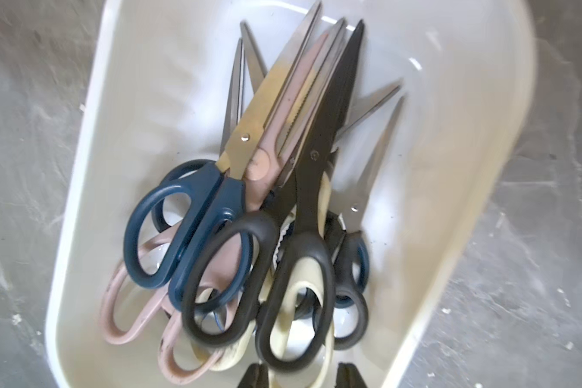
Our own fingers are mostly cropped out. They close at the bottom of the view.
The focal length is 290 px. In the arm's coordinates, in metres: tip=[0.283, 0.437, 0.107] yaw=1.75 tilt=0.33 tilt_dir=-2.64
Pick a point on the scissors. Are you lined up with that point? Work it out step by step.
Scissors: at (306, 260)
Going straight down, the gripper lands at: (309, 289)
Offset right in the image ≈ 0.000 m
Offset up in the image ≈ 0.022 m
Image right, in the arm's axes = (cos(yaw), sin(yaw)) = (cos(1.75), sin(1.75)) = (-0.178, 0.984)
Image up, in the arm's axes = (-sin(yaw), cos(yaw)) = (-0.984, -0.178)
Move = offset right × image right + offset up × image up = 0.000 × (-0.178, 0.984) + 0.022 × (-0.984, -0.178) = (-0.022, -0.004) m
New position = tip + move = (0.283, 0.437) + (-0.022, -0.004) = (0.261, 0.433) m
Length of the move = √((-0.022)² + (-0.004)²) = 0.022 m
Lined up (within 0.02 m)? 0.022 ≥ 0.02, so no
